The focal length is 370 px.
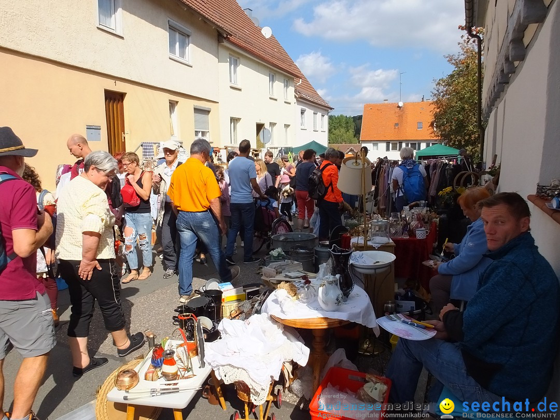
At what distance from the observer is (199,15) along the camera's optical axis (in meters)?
12.2

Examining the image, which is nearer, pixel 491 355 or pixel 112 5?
pixel 491 355

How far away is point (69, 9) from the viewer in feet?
25.8

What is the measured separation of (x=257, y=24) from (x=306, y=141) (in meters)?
7.72

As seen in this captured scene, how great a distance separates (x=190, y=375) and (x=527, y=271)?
7.39 ft

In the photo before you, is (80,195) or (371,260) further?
(371,260)

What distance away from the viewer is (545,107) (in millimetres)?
2594

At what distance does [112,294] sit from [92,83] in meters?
7.08

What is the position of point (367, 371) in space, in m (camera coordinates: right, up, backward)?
(0.78, -1.44, -3.30)

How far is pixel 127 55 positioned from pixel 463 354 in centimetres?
1033

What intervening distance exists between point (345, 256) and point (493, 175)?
184 inches

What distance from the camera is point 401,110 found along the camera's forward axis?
48469 millimetres

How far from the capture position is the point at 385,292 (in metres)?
3.88

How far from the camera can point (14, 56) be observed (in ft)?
22.5

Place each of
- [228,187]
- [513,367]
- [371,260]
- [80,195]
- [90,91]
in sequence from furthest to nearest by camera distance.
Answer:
[90,91]
[228,187]
[371,260]
[80,195]
[513,367]

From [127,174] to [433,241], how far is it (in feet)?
15.3

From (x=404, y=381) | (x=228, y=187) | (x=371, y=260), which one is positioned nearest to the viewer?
(x=404, y=381)

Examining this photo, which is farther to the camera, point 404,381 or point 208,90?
point 208,90

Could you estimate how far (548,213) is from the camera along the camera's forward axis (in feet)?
6.62

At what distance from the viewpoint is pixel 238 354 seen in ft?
8.75

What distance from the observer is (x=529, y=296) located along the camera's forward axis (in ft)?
6.15

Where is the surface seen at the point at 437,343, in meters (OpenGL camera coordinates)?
(1.01, -0.85, -2.36)

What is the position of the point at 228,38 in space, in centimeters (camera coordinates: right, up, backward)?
(-200, 665, -1424)
